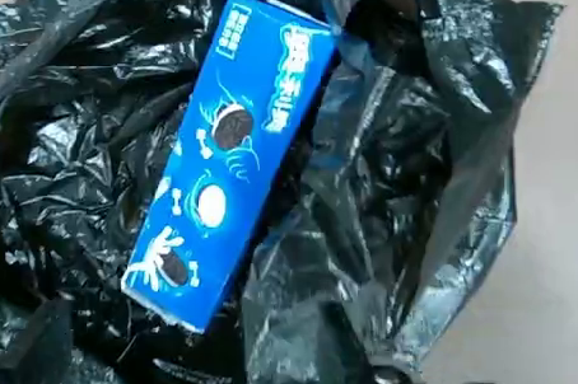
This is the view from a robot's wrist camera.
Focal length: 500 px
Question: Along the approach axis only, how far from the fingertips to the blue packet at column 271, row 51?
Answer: 7.7 cm

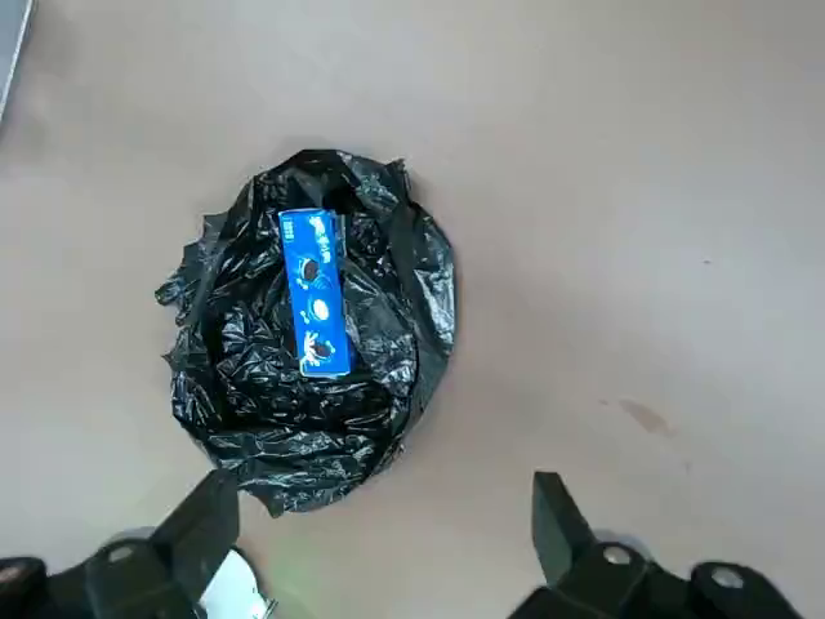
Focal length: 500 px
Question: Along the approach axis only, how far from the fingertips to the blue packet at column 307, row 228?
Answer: 34.9 cm

